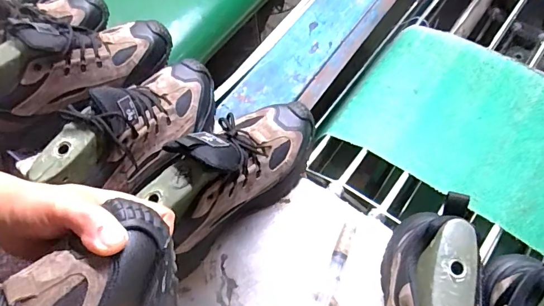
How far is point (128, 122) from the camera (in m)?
0.472
